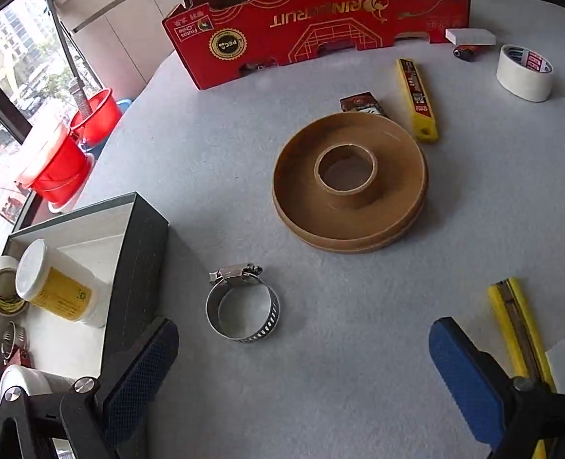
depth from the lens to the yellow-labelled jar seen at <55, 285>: 12 centimeters
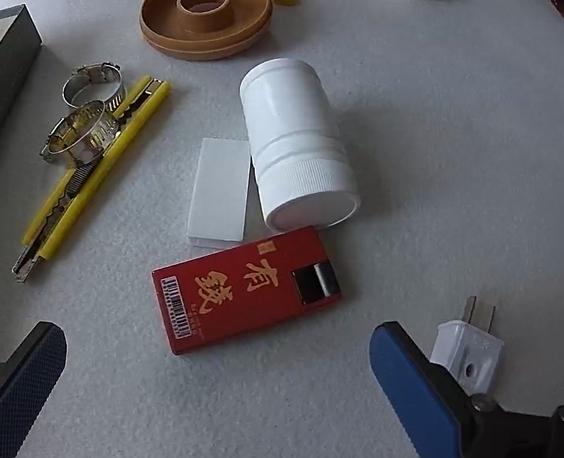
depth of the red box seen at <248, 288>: 13 centimeters
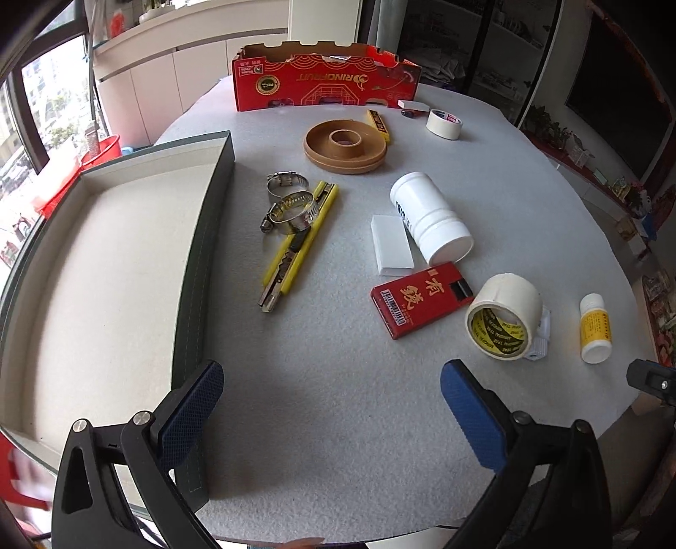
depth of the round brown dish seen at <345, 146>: 22 centimeters
